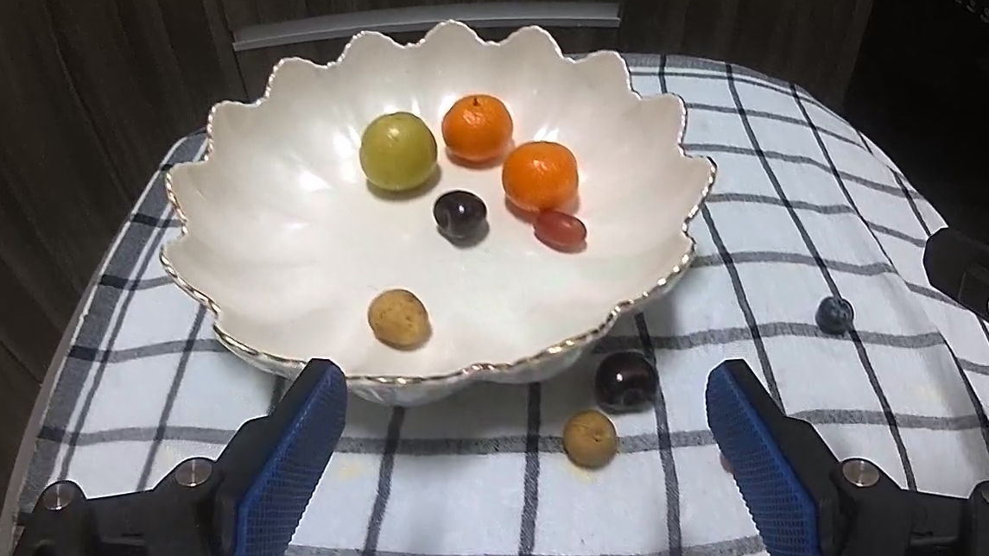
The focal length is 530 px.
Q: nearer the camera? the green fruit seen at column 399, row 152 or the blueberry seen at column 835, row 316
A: blueberry
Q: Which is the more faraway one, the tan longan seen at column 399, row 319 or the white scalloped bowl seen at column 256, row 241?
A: white scalloped bowl
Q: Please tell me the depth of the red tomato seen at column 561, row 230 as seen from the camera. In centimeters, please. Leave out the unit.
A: 28.5
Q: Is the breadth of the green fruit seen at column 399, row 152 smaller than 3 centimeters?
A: No.
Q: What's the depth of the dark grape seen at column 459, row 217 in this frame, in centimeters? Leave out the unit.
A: 28.3
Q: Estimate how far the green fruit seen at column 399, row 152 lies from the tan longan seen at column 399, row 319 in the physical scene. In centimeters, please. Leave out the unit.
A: 11.0
